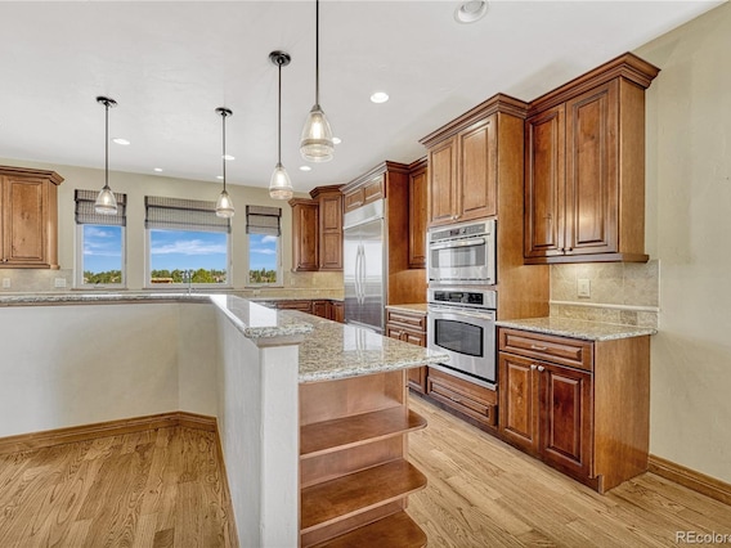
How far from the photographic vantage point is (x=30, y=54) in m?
2.20

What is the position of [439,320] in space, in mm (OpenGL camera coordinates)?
(665, -430, -3276)

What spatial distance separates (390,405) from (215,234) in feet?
15.2

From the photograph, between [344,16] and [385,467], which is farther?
[344,16]

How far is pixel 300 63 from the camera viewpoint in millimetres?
2373

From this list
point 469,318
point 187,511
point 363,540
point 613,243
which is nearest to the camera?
point 363,540

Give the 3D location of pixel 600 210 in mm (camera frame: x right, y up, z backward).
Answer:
(1526, 415, -2405)

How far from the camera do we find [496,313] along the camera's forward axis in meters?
2.77

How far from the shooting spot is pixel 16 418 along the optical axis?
94.2 inches

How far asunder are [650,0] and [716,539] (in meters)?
2.70

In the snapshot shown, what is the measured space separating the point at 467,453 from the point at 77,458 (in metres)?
2.69

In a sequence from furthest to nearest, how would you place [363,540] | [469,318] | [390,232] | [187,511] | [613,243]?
[390,232] → [469,318] → [613,243] → [187,511] → [363,540]

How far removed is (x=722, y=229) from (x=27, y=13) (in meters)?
4.07

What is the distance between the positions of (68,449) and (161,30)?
288cm

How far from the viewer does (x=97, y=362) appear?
260cm

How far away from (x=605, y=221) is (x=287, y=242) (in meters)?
4.42

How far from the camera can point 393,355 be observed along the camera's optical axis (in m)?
1.31

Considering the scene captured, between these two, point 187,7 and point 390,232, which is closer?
point 187,7

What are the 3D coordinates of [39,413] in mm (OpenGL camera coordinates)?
(-2368, -1014, -2453)

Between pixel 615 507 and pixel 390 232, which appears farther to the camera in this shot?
pixel 390 232

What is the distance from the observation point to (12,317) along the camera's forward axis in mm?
2367

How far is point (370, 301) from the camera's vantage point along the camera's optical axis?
4336 millimetres

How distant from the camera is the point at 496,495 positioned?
2.06 metres
